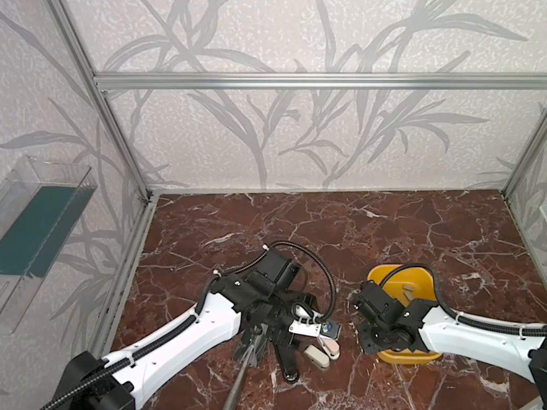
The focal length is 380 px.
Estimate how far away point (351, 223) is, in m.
1.163
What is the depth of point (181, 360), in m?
0.494
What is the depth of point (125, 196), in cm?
117.4
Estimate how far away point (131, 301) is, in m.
0.988
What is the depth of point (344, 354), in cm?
90.0
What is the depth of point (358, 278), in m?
1.033
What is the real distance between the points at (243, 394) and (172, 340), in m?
0.425
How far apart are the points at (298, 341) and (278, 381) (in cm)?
18.3
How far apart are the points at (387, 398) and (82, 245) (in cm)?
81.8
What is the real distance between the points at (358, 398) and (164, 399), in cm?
42.6
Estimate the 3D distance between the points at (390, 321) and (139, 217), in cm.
90.3
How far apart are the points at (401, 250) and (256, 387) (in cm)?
54.2
